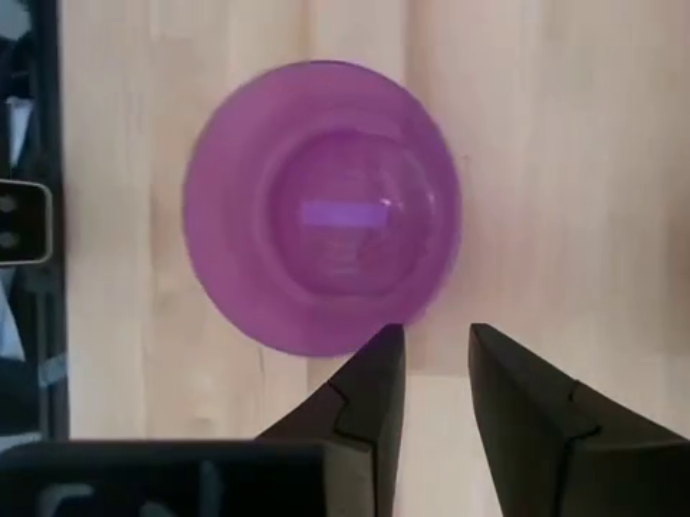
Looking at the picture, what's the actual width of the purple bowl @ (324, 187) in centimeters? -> 12.0
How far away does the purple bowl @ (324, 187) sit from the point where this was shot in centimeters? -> 22.6
